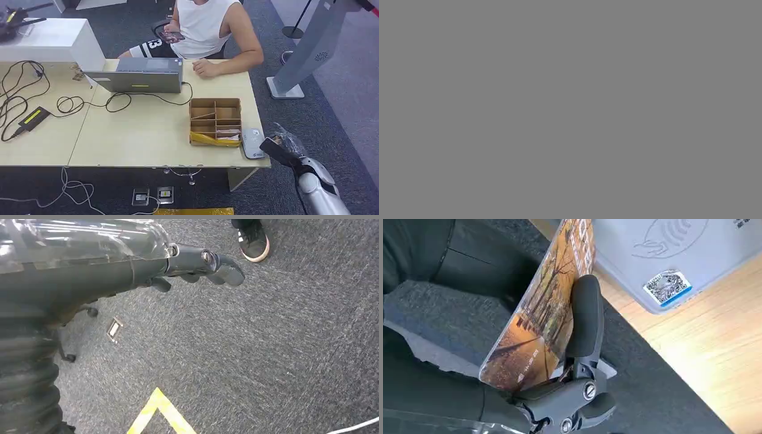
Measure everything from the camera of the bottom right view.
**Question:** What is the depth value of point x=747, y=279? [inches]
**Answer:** 8.0

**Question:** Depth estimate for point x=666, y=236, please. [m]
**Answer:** 0.143

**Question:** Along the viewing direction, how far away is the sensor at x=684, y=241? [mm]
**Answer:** 145

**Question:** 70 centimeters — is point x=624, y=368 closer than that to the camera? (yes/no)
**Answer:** no

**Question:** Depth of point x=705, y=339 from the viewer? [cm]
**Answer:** 24.9

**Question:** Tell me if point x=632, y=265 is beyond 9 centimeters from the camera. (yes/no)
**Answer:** yes

